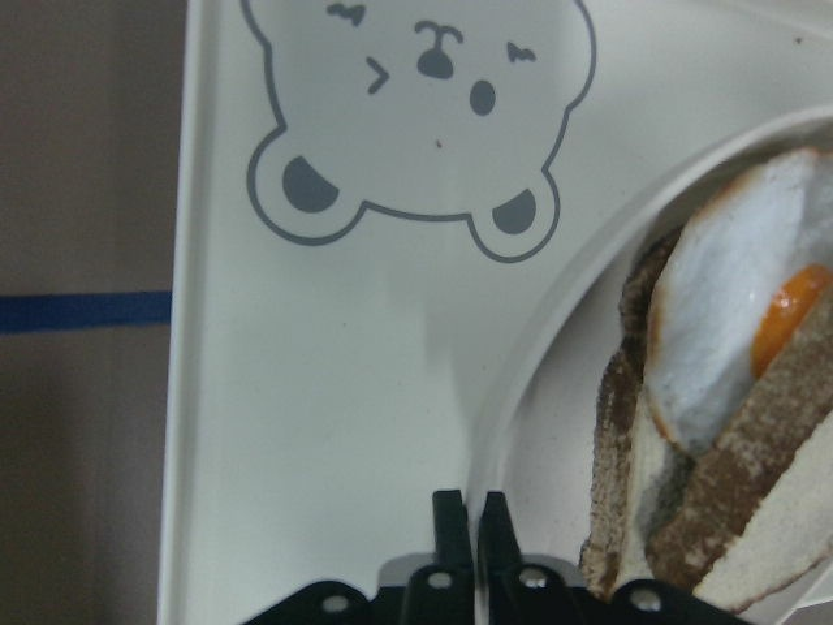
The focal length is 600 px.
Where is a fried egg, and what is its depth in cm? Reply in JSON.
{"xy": [750, 263], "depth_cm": 15.7}
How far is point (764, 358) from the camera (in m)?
0.16
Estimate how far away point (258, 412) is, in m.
0.19
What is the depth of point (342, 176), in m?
0.19
